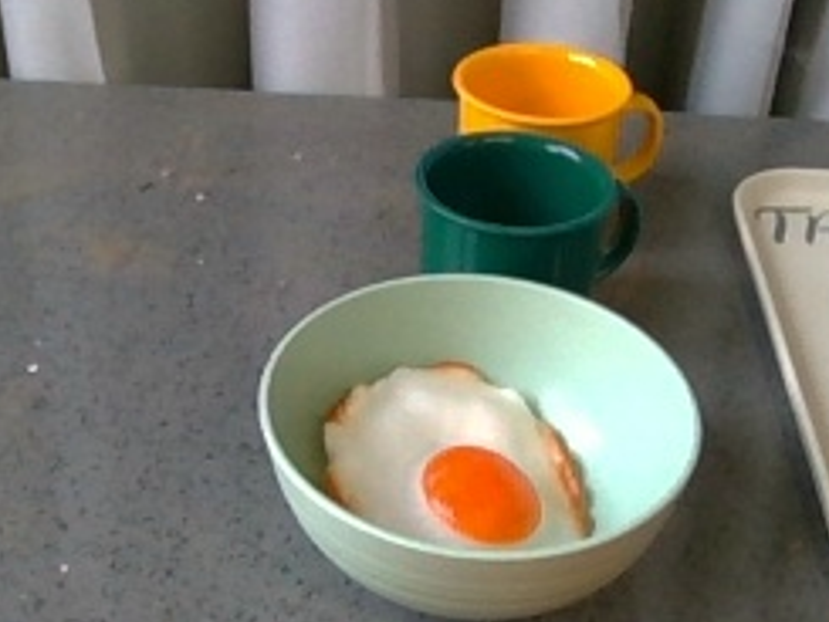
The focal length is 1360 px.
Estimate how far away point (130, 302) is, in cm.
53.8
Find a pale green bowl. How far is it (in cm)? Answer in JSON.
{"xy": [597, 380], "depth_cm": 44.0}
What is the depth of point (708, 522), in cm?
43.5
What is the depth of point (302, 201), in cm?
60.9
